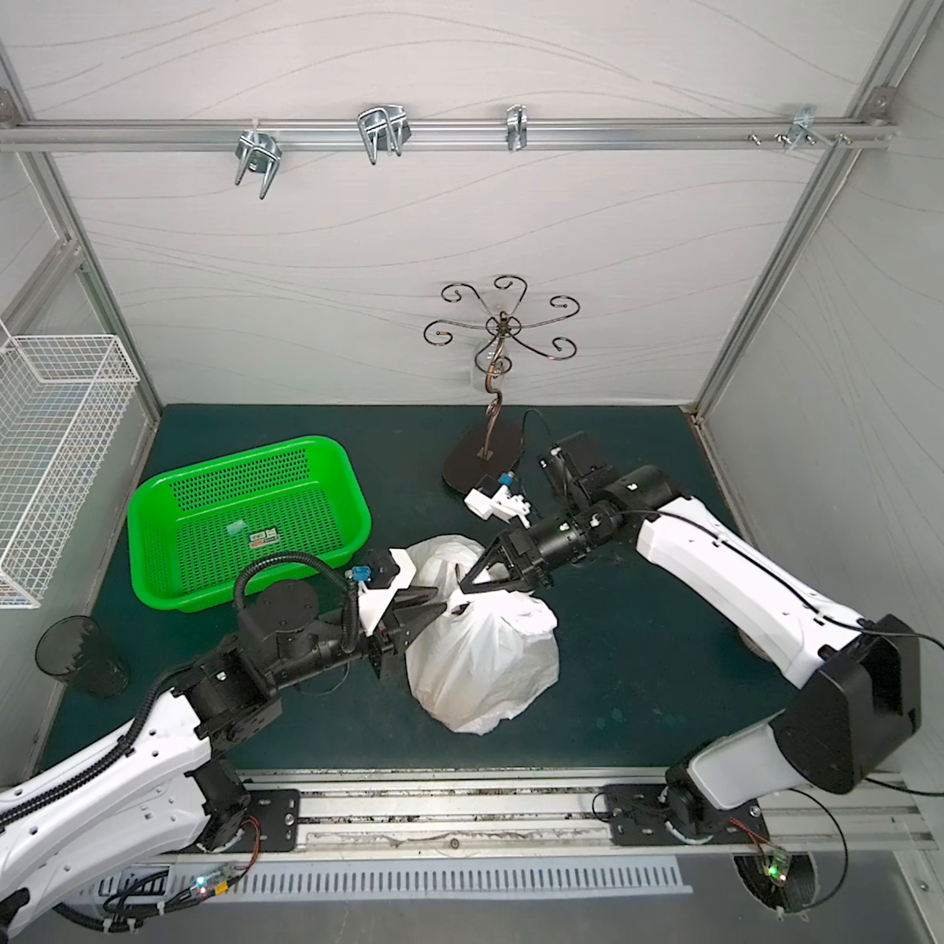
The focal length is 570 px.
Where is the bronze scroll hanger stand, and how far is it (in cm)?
(486, 455), 113.1 cm
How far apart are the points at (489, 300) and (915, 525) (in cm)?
66.9
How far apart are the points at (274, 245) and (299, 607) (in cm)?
67.7
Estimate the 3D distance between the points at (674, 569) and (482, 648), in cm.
23.9
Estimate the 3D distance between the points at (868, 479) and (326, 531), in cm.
84.3
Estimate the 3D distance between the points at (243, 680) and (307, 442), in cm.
55.8
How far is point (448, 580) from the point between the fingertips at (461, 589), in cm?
3.4
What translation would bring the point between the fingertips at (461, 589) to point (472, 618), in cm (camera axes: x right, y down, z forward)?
1.1, 3.0, -1.8
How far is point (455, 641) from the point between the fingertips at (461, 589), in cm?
6.2
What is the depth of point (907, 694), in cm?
44.7
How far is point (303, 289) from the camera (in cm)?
105.2
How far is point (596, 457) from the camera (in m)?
0.65
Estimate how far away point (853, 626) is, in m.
0.45
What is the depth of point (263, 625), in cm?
51.6
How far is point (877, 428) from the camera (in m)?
0.82
